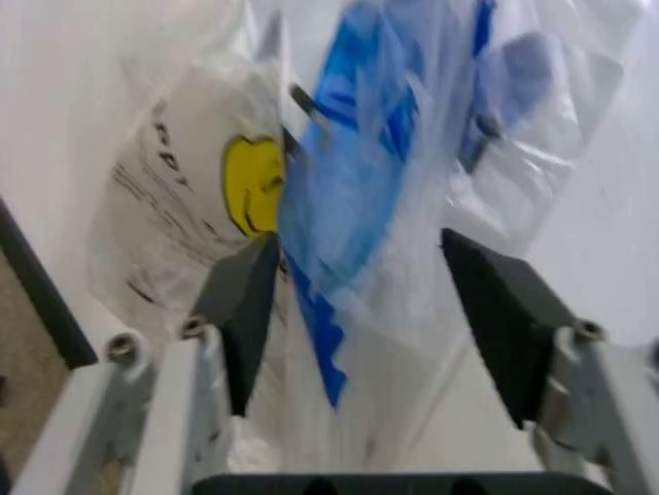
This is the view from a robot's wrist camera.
Query: Distance between point 557,264 and point 126,48 please
Report lengths in metres.
Result: 0.494
Query: Please tell me whether point 557,264 or point 434,443 is farther from the camera.
Result: point 434,443
Query: Find the distance between point 413,277 and the camera. Report lengths in metres.
Result: 0.236
Query: I'd like to know which is nearer the camera: point 595,137 or point 126,48.
Result: point 595,137
